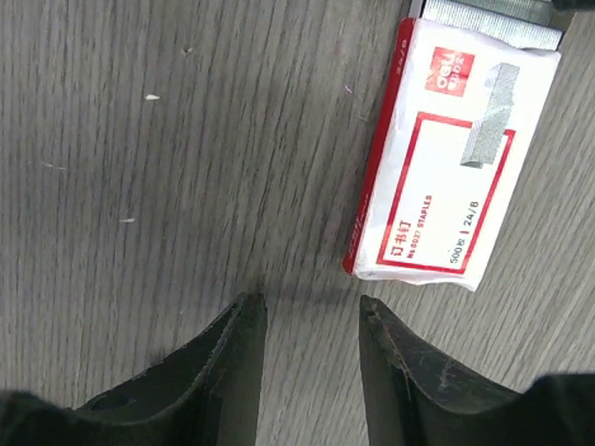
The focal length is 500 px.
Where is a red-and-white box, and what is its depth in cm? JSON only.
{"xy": [464, 97], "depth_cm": 12.0}
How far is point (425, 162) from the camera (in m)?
0.125
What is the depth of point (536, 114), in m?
0.124
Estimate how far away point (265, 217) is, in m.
0.142
